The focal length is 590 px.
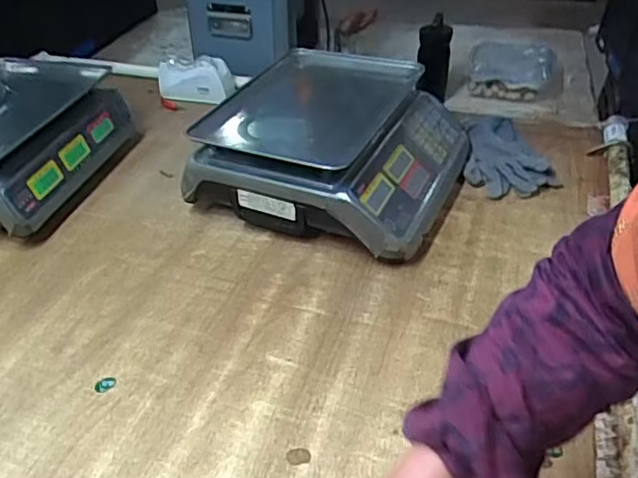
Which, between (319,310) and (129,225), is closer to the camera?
(319,310)

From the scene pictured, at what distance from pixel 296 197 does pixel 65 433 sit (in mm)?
381

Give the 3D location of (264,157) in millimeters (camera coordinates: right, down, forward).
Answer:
(-70, -103, 749)

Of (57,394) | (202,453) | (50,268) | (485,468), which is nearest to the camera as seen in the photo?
(485,468)

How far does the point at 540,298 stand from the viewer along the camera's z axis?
388mm

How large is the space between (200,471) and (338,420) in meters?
0.141

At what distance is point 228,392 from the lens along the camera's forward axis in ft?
1.991

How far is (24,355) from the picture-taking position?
65.2cm

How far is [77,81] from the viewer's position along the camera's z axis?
3.379ft

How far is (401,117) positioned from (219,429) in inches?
20.48

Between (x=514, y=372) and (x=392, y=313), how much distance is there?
0.332 m

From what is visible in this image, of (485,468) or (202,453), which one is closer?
(485,468)

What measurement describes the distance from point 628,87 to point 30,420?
116.6 cm

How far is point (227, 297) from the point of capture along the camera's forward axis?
28.64 inches

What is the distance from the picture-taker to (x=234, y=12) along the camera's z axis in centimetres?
129.5

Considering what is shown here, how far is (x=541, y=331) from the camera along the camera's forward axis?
369mm

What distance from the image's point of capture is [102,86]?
1035 millimetres

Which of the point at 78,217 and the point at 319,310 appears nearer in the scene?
the point at 319,310

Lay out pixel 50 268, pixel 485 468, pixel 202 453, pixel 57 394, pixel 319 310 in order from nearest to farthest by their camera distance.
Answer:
pixel 485 468 < pixel 202 453 < pixel 57 394 < pixel 319 310 < pixel 50 268

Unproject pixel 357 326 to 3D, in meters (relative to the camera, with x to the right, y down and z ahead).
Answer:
(0.043, 0.101, 0.681)

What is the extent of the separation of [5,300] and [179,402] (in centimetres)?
30.4

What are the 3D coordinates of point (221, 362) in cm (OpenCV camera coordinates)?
(-10.8, 13.6, 64.0)

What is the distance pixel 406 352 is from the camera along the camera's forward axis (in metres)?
0.645
